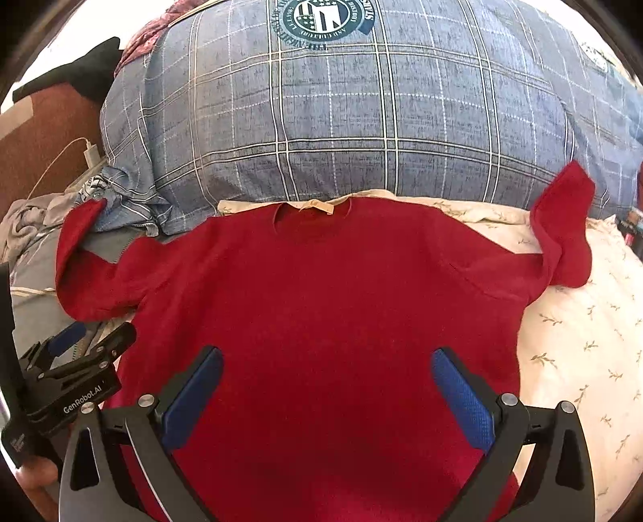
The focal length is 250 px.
What is the distance between point (226, 273) and point (386, 217), measured point to point in m? 0.180 m
Out of point (181, 441) and point (228, 294), which one is the farther away? Point (228, 294)
how far away is point (386, 217) from the camera in this shot
In m, please. 0.265 m
At what distance from the camera does point (207, 165) appear in m? 0.329 m
How far from the camera would you say point (226, 273) is in m? 0.234 m
the depth at point (496, 187) in m? 0.287 m
